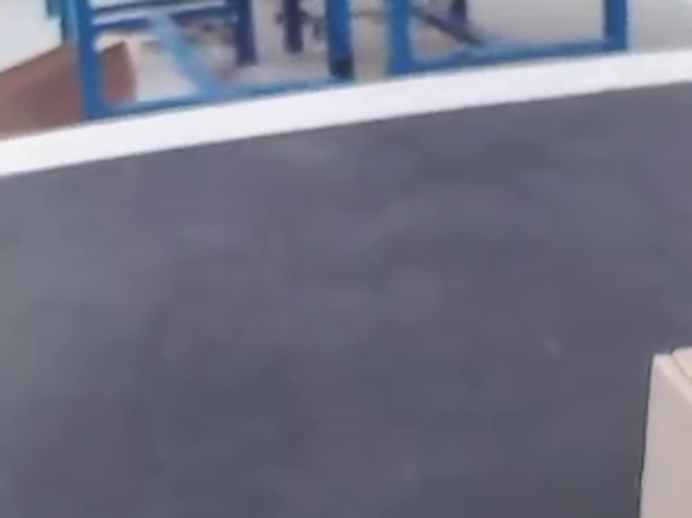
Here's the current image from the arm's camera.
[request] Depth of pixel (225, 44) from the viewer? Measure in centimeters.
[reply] roughly 481.0 cm
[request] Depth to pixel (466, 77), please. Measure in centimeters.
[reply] roughly 114.1 cm
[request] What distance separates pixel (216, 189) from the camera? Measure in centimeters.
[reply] roughly 87.7 cm
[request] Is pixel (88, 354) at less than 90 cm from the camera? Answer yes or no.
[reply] yes
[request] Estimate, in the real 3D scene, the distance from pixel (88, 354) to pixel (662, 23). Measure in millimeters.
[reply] roughly 4905 mm
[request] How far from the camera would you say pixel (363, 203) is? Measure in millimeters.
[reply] roughly 835 mm
